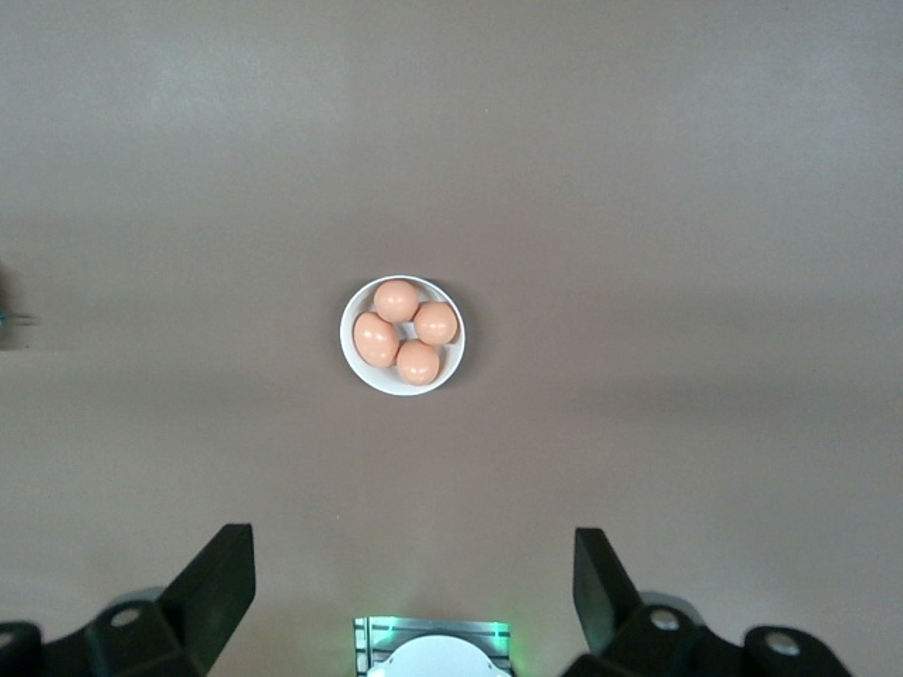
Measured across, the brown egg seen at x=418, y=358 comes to 4 cm.
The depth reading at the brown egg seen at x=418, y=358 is 53 cm.
